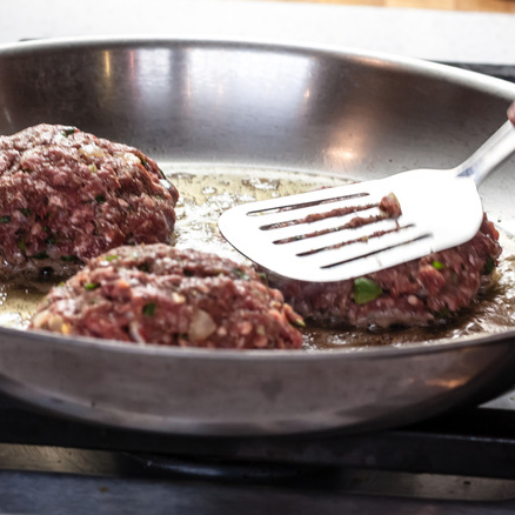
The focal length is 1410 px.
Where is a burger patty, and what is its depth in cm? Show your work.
Location: (171, 301)
Opposite edges: (48, 294), (302, 320)
Size in pixels = √((302 − 48)² + (320 − 294)²) = 255 px
Real size ≈ 9.2 cm
Distance from the camera = focal length × real size ÷ size in pixels = 1410 × 9.2 ÷ 255 = 50.9 cm
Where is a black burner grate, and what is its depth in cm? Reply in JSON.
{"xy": [401, 449], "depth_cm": 48.8}
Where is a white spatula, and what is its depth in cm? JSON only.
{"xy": [363, 223], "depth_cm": 60.8}
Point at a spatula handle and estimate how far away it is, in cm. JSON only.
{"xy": [495, 152], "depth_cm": 61.8}
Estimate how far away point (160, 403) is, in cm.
45.9
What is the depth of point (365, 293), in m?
0.586
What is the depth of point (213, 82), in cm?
72.9
